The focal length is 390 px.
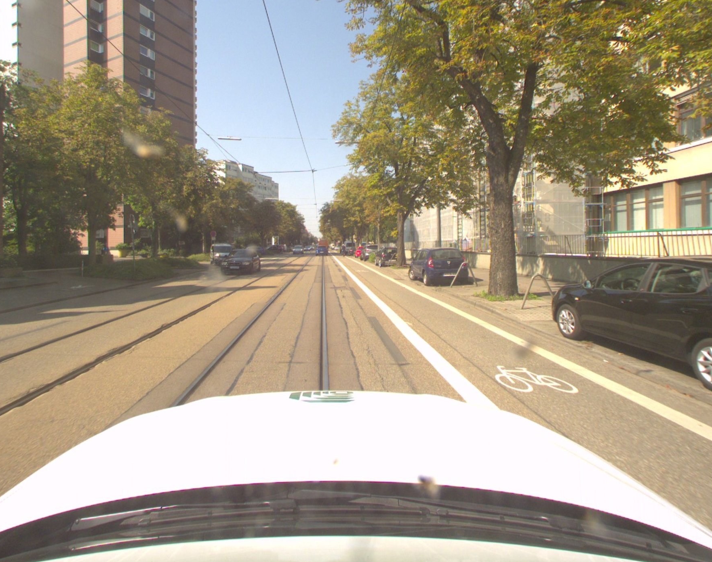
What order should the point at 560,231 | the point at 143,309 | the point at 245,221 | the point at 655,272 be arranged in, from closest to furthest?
the point at 655,272 < the point at 143,309 < the point at 560,231 < the point at 245,221

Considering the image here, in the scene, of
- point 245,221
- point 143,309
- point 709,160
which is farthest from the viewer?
point 245,221

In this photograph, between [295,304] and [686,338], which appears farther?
[295,304]

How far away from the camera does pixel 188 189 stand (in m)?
24.9

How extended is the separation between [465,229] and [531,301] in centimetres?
2814

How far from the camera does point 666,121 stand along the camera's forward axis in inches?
374

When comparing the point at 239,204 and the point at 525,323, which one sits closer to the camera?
the point at 525,323

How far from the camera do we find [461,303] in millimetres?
11497

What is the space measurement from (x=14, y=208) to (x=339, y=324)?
3054 cm

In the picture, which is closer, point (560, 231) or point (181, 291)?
point (181, 291)

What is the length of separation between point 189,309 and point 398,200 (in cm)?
1734

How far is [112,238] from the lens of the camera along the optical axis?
1884 inches

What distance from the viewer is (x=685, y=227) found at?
70.5 ft

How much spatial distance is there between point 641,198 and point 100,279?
2998 centimetres

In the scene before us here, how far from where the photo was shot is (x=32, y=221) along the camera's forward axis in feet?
97.5

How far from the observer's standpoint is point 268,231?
252 ft

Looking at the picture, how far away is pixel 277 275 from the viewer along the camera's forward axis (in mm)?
20859

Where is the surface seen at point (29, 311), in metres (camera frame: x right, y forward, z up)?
(-8.87, 9.87, -0.85)

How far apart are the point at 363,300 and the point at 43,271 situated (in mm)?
21919

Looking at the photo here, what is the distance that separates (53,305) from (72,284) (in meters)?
5.44

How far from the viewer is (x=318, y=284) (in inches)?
627

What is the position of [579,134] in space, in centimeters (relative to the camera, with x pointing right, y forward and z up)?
(517, 950, 343)

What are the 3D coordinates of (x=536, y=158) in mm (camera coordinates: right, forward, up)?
(6183, 14003, 4265)
